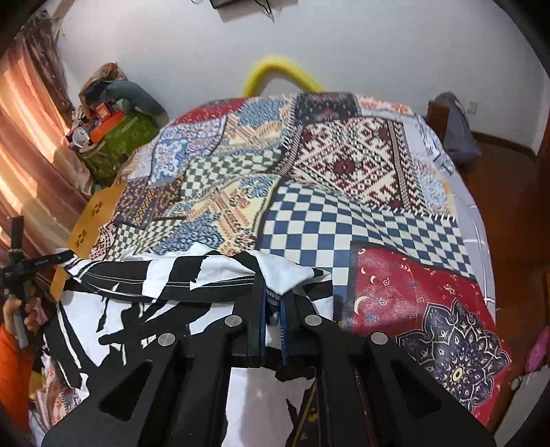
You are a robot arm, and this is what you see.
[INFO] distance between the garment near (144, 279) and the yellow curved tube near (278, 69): 123 centimeters
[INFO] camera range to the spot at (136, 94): 104 centimeters
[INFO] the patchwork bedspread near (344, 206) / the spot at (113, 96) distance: 162 centimeters
